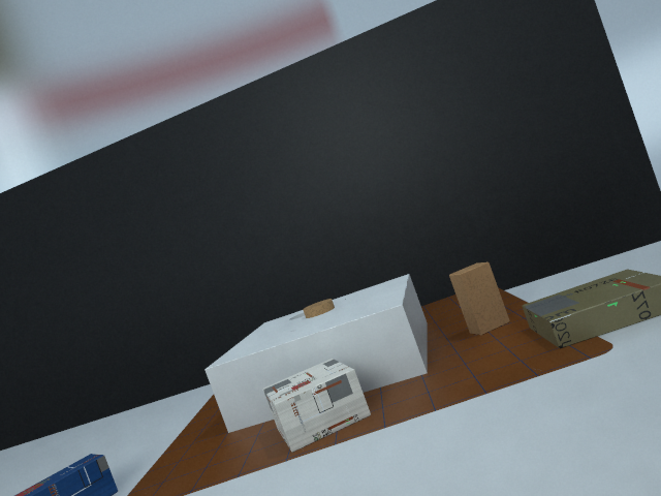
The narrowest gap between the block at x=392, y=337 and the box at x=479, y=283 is 4.6 centimetres.
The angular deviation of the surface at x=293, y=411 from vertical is 0°.
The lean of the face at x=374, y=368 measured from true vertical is 0°.
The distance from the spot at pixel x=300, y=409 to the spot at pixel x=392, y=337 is 11.5 centimetres.
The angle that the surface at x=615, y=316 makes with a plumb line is 0°.
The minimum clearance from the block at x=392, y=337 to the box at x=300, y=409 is 0.5 centimetres.
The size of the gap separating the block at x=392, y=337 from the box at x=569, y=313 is 10.0 centimetres.
